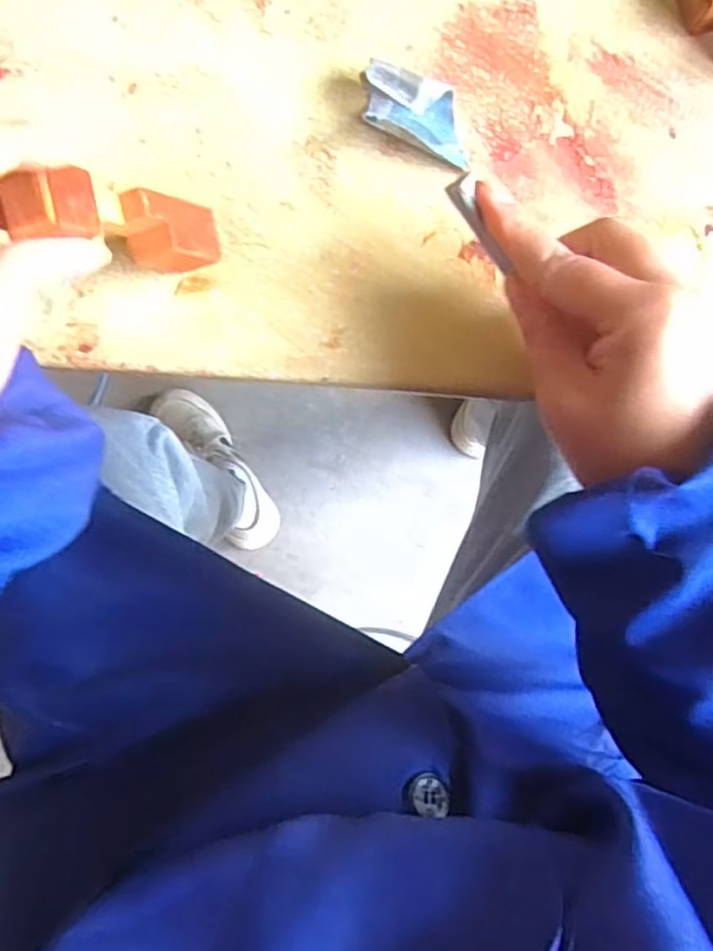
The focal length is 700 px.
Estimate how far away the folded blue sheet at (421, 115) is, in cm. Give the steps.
Edge pixels: (363, 112), (469, 167)
Physical size ≈ 5.0 cm
Size in pixels = √((469 − 363)² + (167 − 112)²) = 119 px
Distance from the camera = focal length × physical size ÷ size in pixels = 700 × 5.0 ÷ 119 = 29.4 cm
